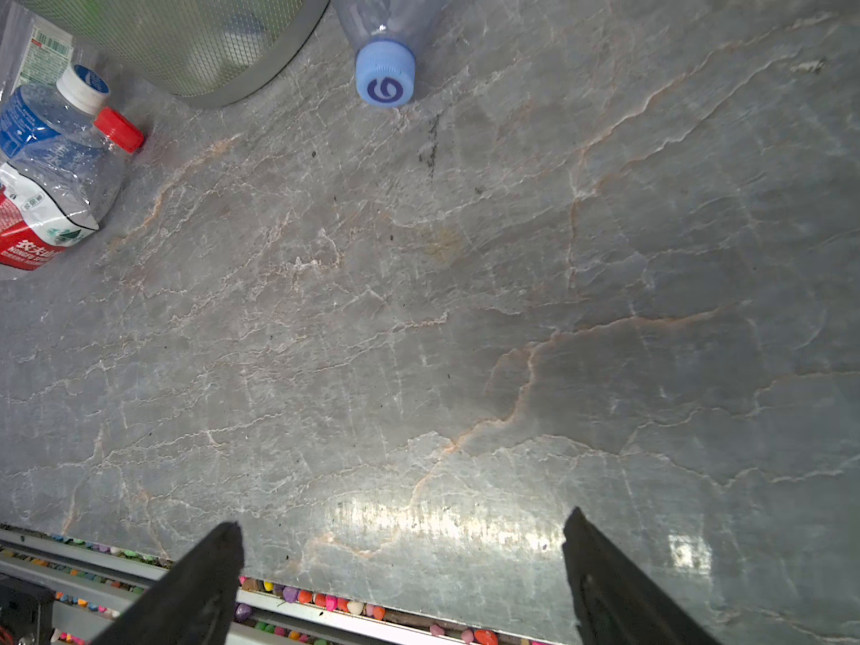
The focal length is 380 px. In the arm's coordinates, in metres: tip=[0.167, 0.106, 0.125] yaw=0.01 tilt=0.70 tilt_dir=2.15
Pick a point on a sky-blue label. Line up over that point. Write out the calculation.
Sky-blue label: pixel (18, 128)
Where the gripper would land: (489, 451)
Gap right in the image ≈ -0.363 m
Gap up in the image ≈ 0.224 m
Image right, in the arm's axes = (cos(yaw), sin(yaw)) = (cos(0.01), sin(0.01)) = (1.000, 0.010)
Image up, in the arm's axes = (-sin(yaw), cos(yaw)) = (-0.010, 1.000)
Move = gap right × image right + gap up × image up = -0.363 × (1.000, 0.010) + 0.224 × (-0.010, 1.000) = (-0.365, 0.220) m
Goal = tip + move = (0.167, 0.106) + (-0.365, 0.220) = (-0.198, 0.326) m
Distance to move = √((-0.365)² + 0.220²) = 0.426 m
Lined up to begin with (within 0.02 m)? 0.426 ≥ 0.02, so no
